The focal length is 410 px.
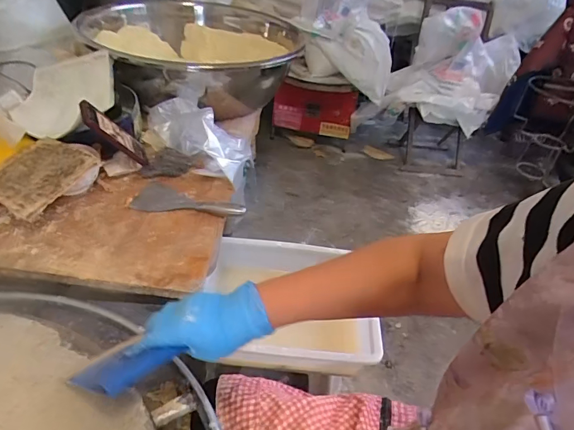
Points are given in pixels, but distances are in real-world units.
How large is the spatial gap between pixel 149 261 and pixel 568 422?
0.620 meters

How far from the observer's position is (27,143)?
0.817 metres

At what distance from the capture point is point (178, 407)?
532 mm

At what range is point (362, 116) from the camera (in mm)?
1958

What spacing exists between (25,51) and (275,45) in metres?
0.738

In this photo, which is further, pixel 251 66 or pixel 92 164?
pixel 251 66

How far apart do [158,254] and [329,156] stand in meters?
1.501

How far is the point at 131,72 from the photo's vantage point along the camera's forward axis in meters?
1.038

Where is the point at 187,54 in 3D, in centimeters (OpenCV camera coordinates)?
(-39.8, -64.5, 166.7)

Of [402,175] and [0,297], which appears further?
[402,175]

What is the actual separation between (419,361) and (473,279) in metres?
0.983

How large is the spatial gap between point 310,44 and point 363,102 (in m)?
0.395

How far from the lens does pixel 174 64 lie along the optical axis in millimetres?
957

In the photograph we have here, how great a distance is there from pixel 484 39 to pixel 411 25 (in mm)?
311

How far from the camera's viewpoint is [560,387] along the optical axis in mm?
198

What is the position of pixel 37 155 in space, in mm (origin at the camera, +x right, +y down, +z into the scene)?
(-468, -112, 783)

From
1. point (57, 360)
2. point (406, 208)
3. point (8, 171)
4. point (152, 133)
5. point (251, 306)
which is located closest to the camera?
point (251, 306)

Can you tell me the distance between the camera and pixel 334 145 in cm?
213.9

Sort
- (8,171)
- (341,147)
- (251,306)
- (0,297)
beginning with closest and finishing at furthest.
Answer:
(251,306) → (0,297) → (8,171) → (341,147)

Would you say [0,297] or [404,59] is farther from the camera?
[404,59]

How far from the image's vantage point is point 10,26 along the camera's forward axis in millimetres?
1119

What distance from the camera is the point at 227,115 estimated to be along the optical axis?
3.945 ft

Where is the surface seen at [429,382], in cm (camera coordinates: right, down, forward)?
(40.5, 47.6, 117.4)
